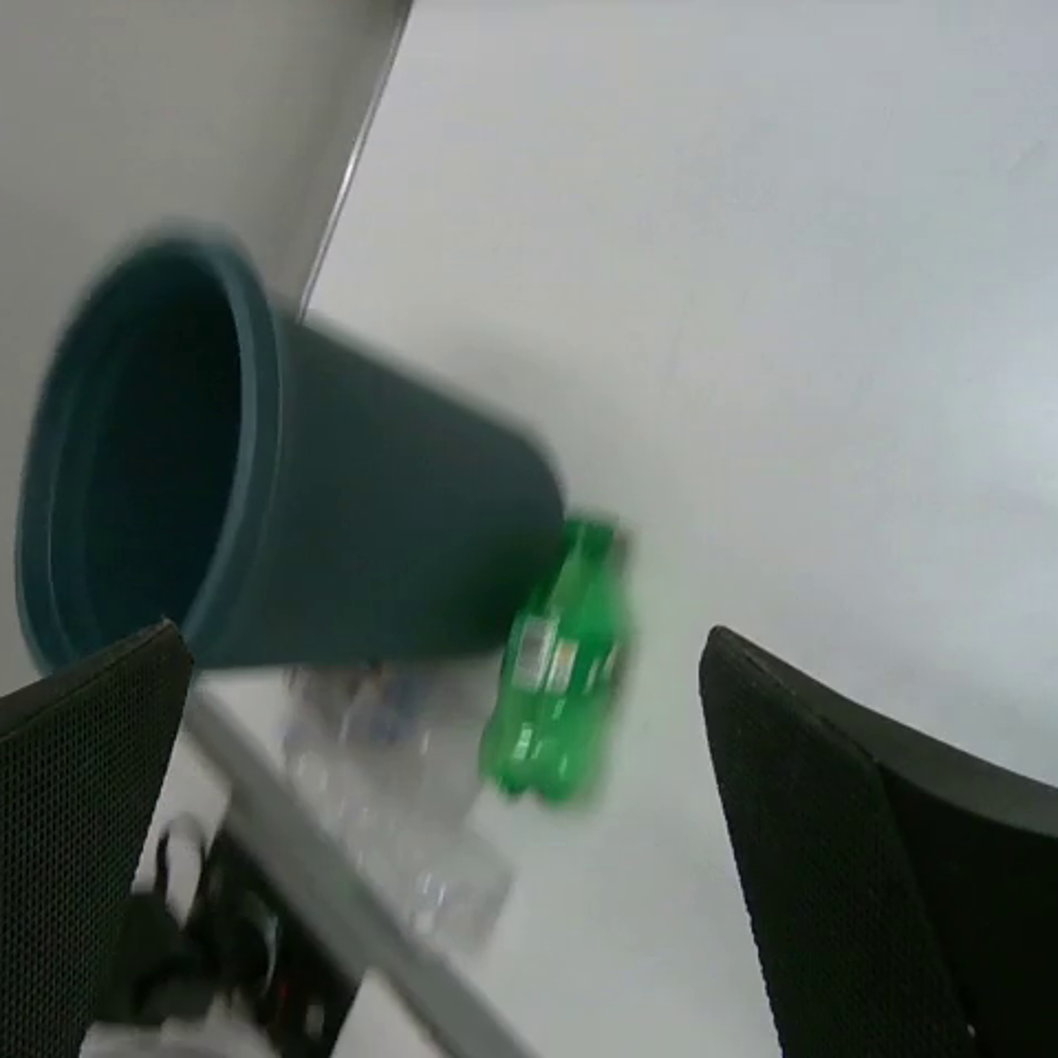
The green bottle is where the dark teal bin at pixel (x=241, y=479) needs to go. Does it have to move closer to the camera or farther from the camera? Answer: farther
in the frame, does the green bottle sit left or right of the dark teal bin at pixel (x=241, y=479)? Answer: right
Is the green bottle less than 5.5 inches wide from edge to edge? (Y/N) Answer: Y
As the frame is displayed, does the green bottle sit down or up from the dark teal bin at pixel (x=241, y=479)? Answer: down
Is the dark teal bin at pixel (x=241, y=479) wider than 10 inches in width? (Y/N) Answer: N
